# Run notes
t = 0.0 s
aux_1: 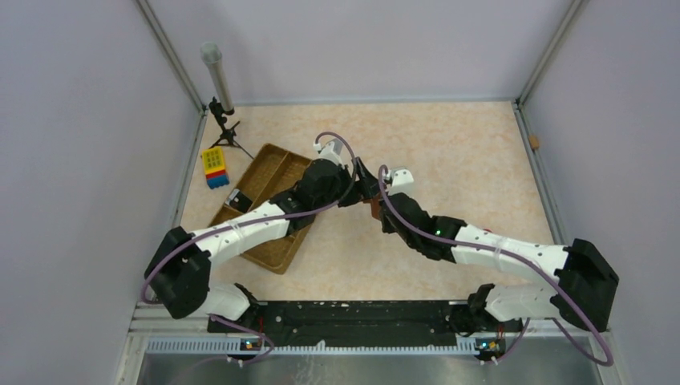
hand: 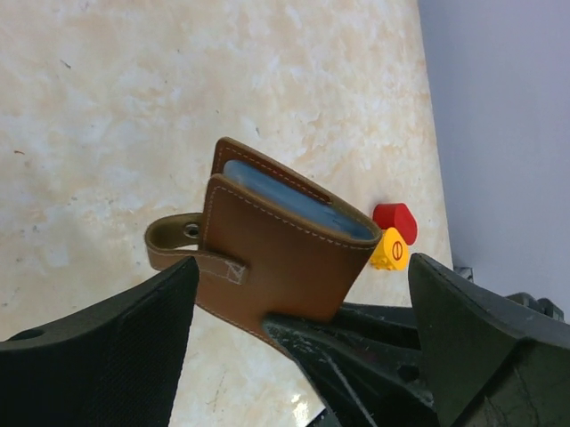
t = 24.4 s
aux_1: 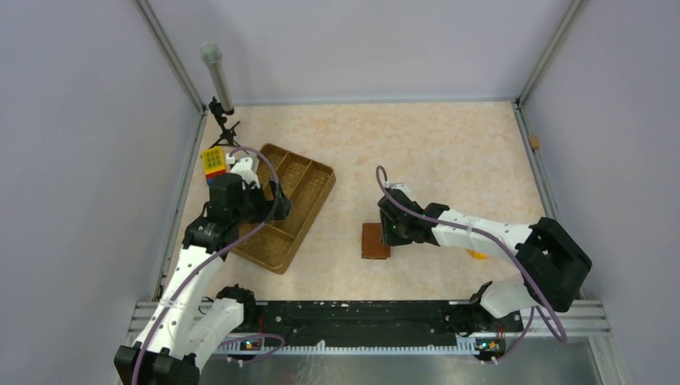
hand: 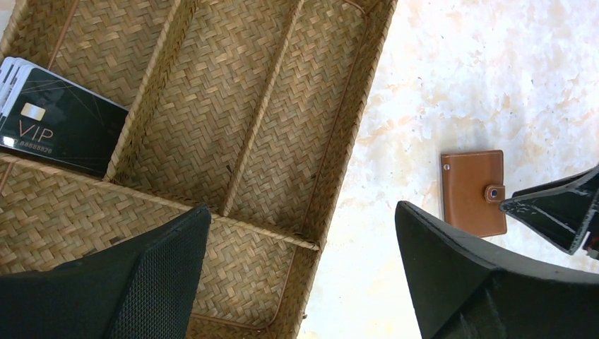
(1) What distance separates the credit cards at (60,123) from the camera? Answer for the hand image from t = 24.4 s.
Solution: Close to 0.212 m.
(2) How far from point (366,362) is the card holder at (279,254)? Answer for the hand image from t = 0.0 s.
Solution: roughly 0.061 m
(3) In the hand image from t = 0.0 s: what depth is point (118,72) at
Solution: 0.272 m or so.
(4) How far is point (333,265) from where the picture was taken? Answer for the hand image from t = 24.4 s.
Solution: Maybe 0.324 m.
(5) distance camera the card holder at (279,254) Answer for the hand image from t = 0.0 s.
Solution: Roughly 0.168 m from the viewpoint.
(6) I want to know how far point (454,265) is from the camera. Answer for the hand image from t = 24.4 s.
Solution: Roughly 0.090 m from the viewpoint.
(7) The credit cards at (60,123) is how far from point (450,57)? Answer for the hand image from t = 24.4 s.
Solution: That's roughly 0.400 m.
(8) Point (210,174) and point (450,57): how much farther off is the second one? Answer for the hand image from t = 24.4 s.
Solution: The gap is 0.089 m.
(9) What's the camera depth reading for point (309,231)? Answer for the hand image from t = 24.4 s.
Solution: Close to 0.289 m.
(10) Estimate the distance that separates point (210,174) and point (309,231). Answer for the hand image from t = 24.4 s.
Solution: Best guess: 0.106 m.
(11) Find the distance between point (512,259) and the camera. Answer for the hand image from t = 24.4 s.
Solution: Looks like 0.081 m.
